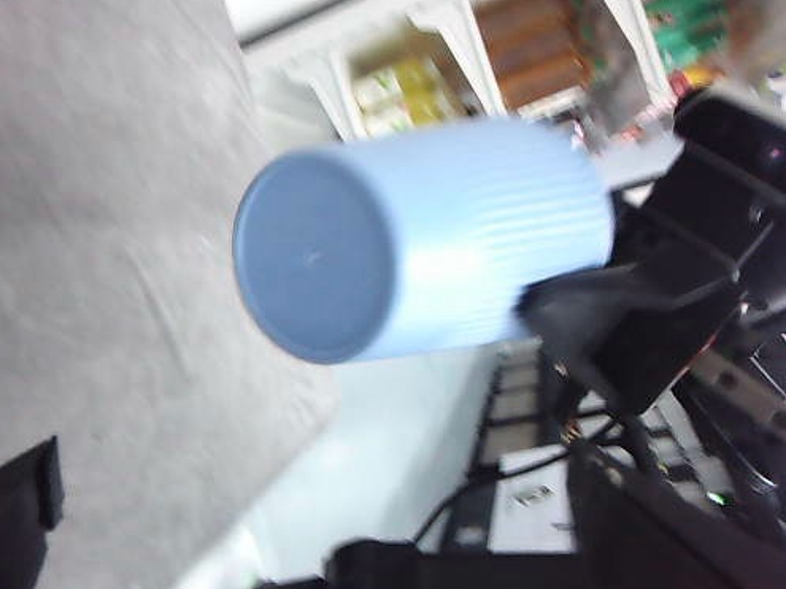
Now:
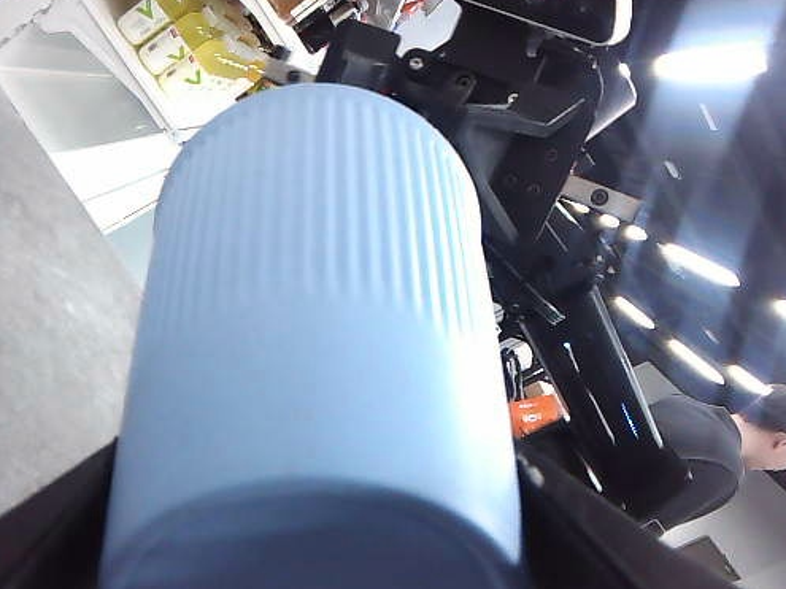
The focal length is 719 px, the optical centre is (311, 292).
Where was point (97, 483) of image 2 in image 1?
on the gripper
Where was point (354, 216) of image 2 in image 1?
moved
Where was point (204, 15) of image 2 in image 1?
[433, 96]
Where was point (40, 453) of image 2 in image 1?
[215, 442]
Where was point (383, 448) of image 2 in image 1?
moved
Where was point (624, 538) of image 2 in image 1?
on the gripper
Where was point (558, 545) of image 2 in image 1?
on the gripper
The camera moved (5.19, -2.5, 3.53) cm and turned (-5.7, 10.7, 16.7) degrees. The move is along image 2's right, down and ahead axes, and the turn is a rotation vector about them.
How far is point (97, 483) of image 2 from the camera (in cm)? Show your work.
In image 1: it moves with the camera, so can't triangulate
Depth ≈ 10.8 cm
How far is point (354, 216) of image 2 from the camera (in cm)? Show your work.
In image 1: it moved, so can't triangulate
Depth ≈ 10.8 cm
